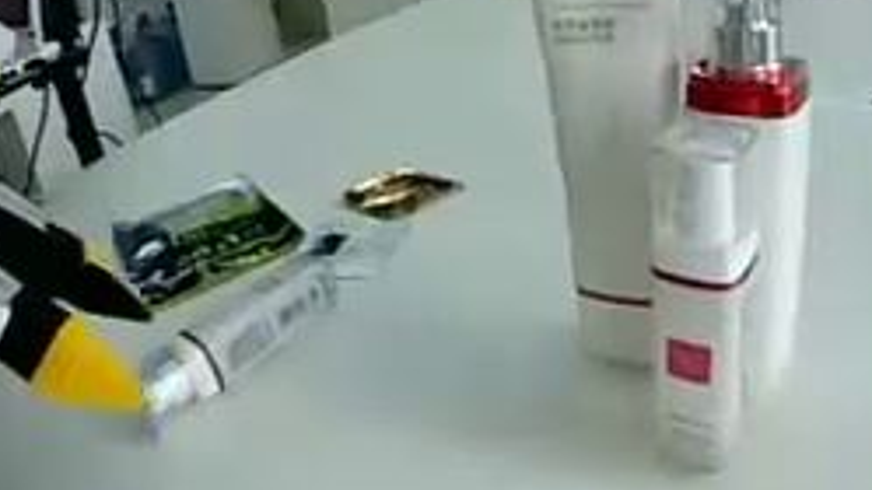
**Question:** Does the small white bottle at [698, 246] fit in 1 centimeter of space side to side?
**Answer:** No.

